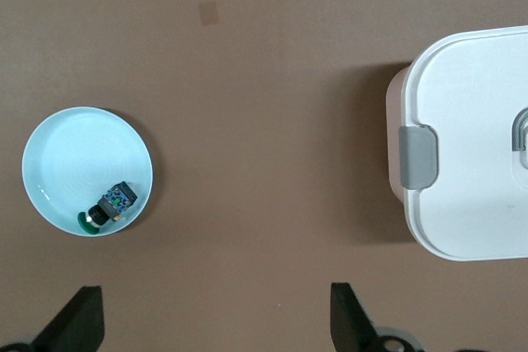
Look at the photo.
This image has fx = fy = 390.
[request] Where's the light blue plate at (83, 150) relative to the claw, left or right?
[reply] Hmm, left.
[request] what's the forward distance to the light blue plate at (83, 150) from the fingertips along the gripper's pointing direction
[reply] I'd say 390 mm.
